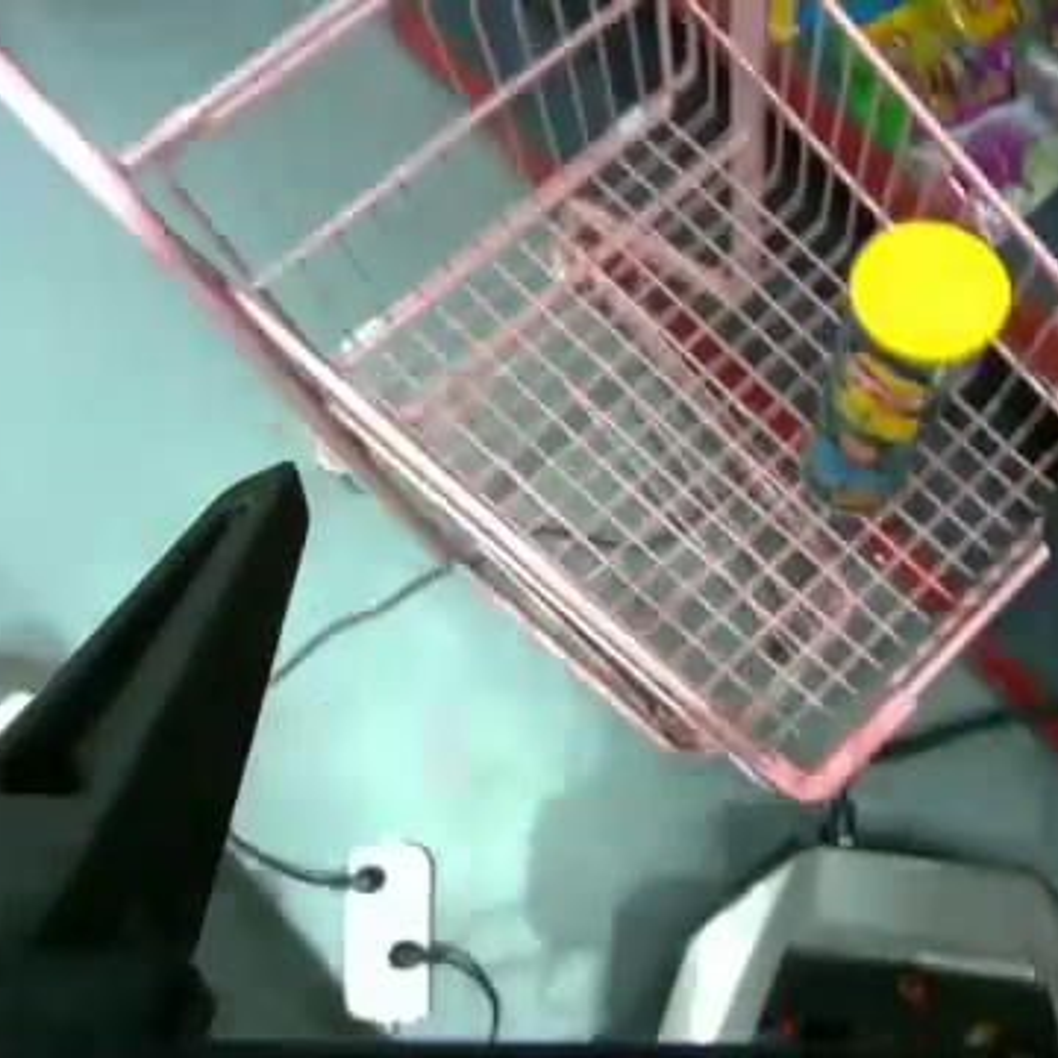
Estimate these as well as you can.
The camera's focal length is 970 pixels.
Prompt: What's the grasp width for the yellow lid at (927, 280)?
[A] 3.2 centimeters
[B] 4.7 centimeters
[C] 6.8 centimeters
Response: C

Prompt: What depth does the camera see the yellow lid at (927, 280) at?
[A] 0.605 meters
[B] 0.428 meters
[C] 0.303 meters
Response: B

